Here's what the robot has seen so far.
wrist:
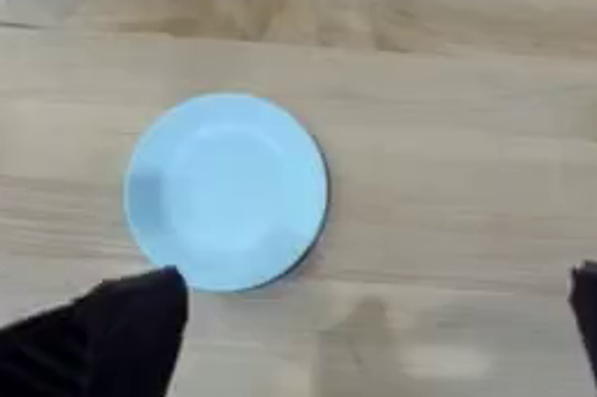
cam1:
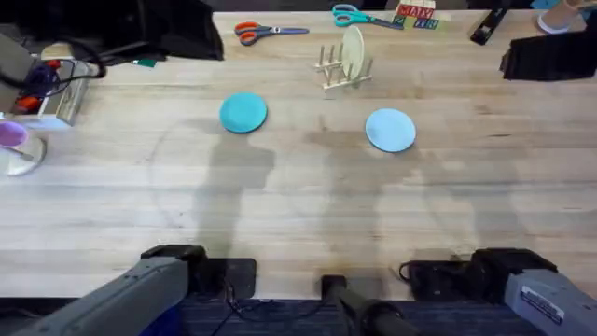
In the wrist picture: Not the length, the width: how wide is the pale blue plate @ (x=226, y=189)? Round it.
~12 cm
